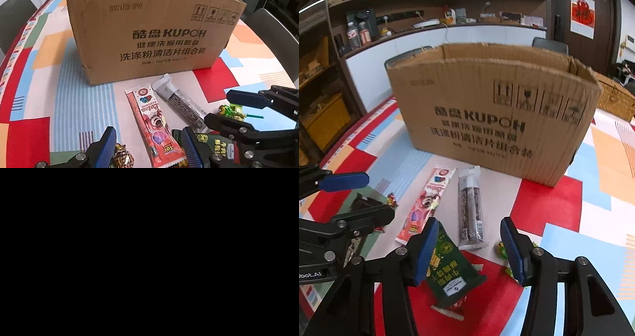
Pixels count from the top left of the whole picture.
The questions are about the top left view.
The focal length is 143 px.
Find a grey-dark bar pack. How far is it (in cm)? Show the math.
Position in the image: (181, 102)
Opposite edges: (158, 79), (205, 127)
Size in the image = √((205 − 158)² + (127 − 79)²) = 67 px
True size ≈ 10.2 cm
Distance from the camera = focal length × true size / size in the image = 143 × 10.2 / 67 = 21.8 cm
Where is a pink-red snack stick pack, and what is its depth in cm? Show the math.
Position in the image: (154, 128)
Opposite edges: (140, 131), (166, 121)
Size in the image = √((166 − 140)² + (131 − 121)²) = 28 px
True size ≈ 3.5 cm
Distance from the camera = focal length × true size / size in the image = 143 × 3.5 / 28 = 17.9 cm
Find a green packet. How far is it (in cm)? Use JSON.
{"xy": [218, 144], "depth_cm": 15.8}
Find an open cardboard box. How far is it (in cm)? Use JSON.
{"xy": [150, 28], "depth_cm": 15.2}
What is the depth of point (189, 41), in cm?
18.7
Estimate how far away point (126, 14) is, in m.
0.129
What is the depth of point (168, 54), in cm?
19.9
